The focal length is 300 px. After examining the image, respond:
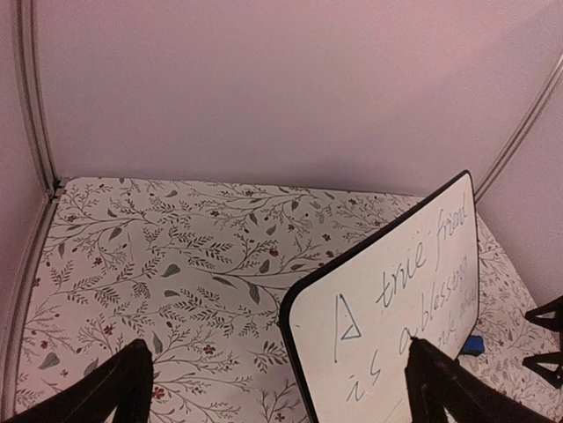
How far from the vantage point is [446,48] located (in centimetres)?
48.3

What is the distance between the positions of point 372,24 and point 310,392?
52.8 cm

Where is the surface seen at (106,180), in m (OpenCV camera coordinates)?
(-0.333, -0.053, 0.513)

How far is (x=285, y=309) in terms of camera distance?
0.619 ft

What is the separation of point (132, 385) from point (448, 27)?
0.667 m

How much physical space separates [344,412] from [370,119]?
525 millimetres

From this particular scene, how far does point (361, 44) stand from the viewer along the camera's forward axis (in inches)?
18.01

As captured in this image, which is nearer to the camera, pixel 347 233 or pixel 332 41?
pixel 332 41

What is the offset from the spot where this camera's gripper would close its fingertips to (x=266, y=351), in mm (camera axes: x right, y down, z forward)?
(-17, 143, 284)

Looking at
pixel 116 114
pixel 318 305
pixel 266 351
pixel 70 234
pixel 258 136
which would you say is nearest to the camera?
pixel 318 305

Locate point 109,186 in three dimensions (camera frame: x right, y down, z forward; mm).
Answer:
(-318, -40, 504)

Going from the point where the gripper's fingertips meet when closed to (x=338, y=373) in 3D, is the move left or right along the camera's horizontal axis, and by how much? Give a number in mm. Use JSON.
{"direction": "right", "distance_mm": 49}

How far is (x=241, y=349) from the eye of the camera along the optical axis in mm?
370

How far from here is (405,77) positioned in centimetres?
51.9

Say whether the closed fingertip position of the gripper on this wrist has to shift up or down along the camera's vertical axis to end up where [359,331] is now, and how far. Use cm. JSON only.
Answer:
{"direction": "down", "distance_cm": 5.3}

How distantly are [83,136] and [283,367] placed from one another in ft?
1.666

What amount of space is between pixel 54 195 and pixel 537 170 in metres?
1.225

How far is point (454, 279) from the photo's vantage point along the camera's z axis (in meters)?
0.370

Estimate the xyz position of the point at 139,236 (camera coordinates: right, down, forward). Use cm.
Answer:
(-22.6, 4.7, 45.0)

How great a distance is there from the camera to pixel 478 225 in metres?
0.769

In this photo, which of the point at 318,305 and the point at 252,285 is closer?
the point at 318,305

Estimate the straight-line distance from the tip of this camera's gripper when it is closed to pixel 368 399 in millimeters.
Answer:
223

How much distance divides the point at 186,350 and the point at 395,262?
0.914ft

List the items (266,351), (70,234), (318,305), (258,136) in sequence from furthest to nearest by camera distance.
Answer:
1. (258,136)
2. (70,234)
3. (266,351)
4. (318,305)

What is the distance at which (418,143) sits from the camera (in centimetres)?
65.2

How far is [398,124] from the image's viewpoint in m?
0.601

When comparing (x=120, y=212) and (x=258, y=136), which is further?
(x=258, y=136)
